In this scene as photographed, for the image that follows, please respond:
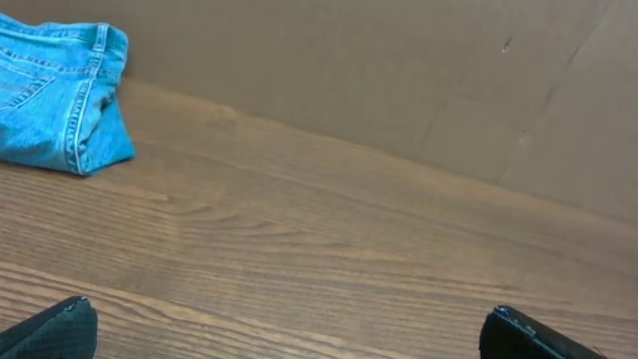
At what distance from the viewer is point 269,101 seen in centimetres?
60.3

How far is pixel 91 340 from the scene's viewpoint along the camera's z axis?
9.1 centimetres

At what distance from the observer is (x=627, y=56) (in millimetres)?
596

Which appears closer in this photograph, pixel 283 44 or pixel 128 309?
pixel 128 309

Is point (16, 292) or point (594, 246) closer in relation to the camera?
point (16, 292)

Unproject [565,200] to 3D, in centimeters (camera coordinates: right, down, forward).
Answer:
(41.1, 3.6, 70.7)

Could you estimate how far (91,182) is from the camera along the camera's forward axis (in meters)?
0.364

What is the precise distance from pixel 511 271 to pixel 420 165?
0.731 ft

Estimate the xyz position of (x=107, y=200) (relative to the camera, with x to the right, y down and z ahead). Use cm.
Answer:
(-18.8, 1.9, 35.1)

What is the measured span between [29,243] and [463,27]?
1.827 ft

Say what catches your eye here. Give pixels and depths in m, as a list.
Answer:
- brown cardboard wall [393,51]: 0.576 m

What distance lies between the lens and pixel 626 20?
1.881 ft

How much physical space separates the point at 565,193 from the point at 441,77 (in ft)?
0.999

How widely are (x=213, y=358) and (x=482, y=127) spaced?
0.529m

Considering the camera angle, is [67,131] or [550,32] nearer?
[67,131]

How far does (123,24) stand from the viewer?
544 millimetres

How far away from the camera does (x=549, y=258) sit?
0.522 meters

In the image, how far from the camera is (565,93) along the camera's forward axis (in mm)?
618
